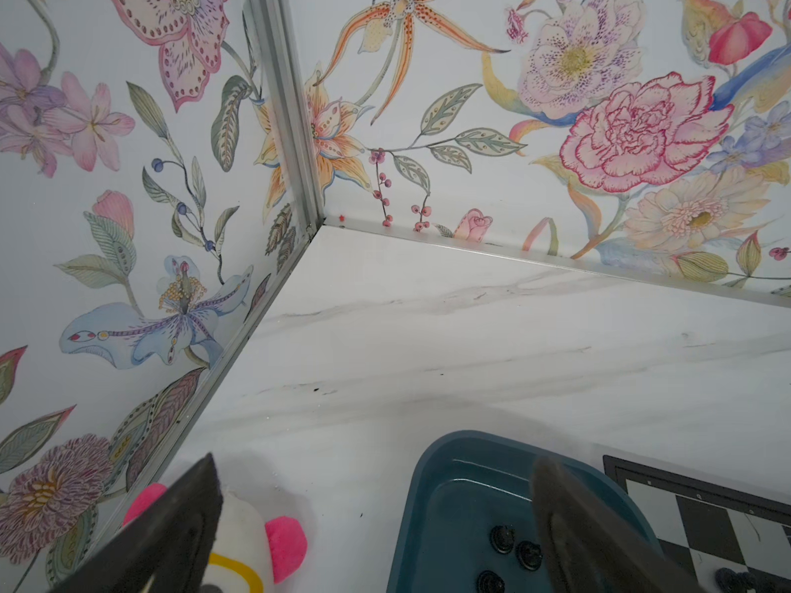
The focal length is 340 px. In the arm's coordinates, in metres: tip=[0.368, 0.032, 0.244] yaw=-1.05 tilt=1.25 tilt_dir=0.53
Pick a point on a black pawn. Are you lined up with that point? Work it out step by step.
Black pawn: pixel (502, 533)
Spot straight below the gripper: (382, 584)
Gap right in the picture ~ 0.092 m
Gap up in the picture ~ 0.024 m
Picture right, in the arm's axes = (cos(yaw), sin(yaw)) = (cos(-1.05), sin(-1.05)) = (0.498, -0.867)
Picture up, in the arm's axes = (-sin(yaw), cos(yaw)) = (0.867, 0.498)
Move = gap right * picture right + gap up * picture up = 0.092 * (0.498, -0.867) + 0.024 * (0.867, 0.498) = (0.067, -0.068) m
New position = tip + move = (0.368, 0.032) + (0.067, -0.068) = (0.435, -0.036) m
Length of the move = sqrt(0.067**2 + (-0.068)**2) = 0.095 m
Lined up (within 0.02 m)? 0.095 >= 0.02, so no
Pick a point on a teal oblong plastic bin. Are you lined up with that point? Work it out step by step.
Teal oblong plastic bin: pixel (468, 494)
Spot straight below the gripper: (382, 584)
Gap right in the picture ~ 0.075 m
Gap up in the picture ~ 0.055 m
Picture right, in the arm's axes = (cos(yaw), sin(yaw)) = (cos(-1.05), sin(-1.05)) = (0.498, -0.867)
Picture up, in the arm's axes = (-sin(yaw), cos(yaw)) = (0.867, 0.498)
Move = gap right * picture right + gap up * picture up = 0.075 * (0.498, -0.867) + 0.055 * (0.867, 0.498) = (0.085, -0.038) m
New position = tip + move = (0.368, 0.032) + (0.085, -0.038) = (0.453, -0.006) m
Length of the move = sqrt(0.085**2 + (-0.038)**2) = 0.093 m
Lined up (within 0.02 m)? 0.093 >= 0.02, so no
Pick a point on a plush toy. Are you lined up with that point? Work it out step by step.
Plush toy: pixel (259, 550)
Spot straight below the gripper: (382, 584)
Gap right in the picture ~ -0.087 m
Gap up in the picture ~ 0.014 m
Picture right, in the arm's axes = (cos(yaw), sin(yaw)) = (cos(-1.05), sin(-1.05)) = (0.498, -0.867)
Picture up, in the arm's axes = (-sin(yaw), cos(yaw)) = (0.867, 0.498)
Move = gap right * picture right + gap up * picture up = -0.087 * (0.498, -0.867) + 0.014 * (0.867, 0.498) = (-0.031, 0.082) m
New position = tip + move = (0.368, 0.032) + (-0.031, 0.082) = (0.337, 0.114) m
Length of the move = sqrt((-0.031)**2 + 0.082**2) = 0.088 m
Lined up (within 0.02 m)? 0.088 >= 0.02, so no
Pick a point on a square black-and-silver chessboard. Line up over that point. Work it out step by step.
Square black-and-silver chessboard: pixel (717, 527)
Spot straight below the gripper: (382, 584)
Gap right in the picture ~ 0.260 m
Gap up in the picture ~ 0.026 m
Picture right, in the arm's axes = (cos(yaw), sin(yaw)) = (cos(-1.05), sin(-1.05)) = (0.498, -0.867)
Picture up, in the arm's axes = (-sin(yaw), cos(yaw)) = (0.867, 0.498)
Move = gap right * picture right + gap up * picture up = 0.260 * (0.498, -0.867) + 0.026 * (0.867, 0.498) = (0.152, -0.212) m
New position = tip + move = (0.368, 0.032) + (0.152, -0.212) = (0.520, -0.180) m
Length of the move = sqrt(0.152**2 + (-0.212)**2) = 0.261 m
Lined up already (within 0.02 m)? 0.261 >= 0.02, so no
